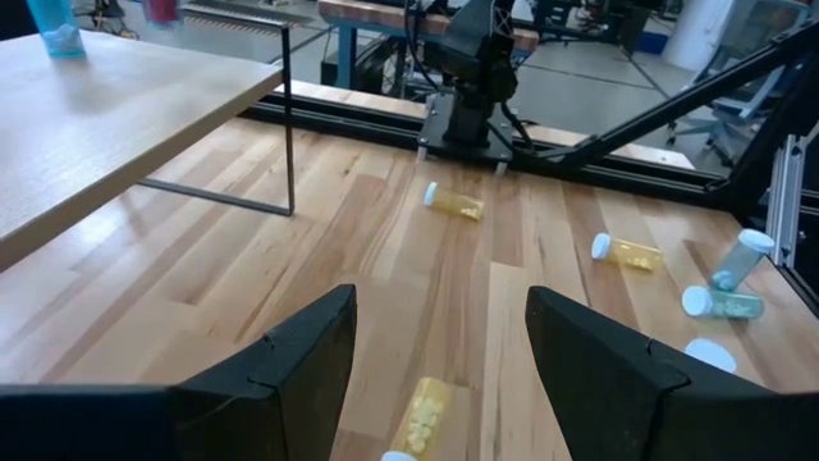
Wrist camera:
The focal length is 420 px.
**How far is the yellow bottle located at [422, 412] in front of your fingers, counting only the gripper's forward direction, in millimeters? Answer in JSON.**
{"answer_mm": 115}

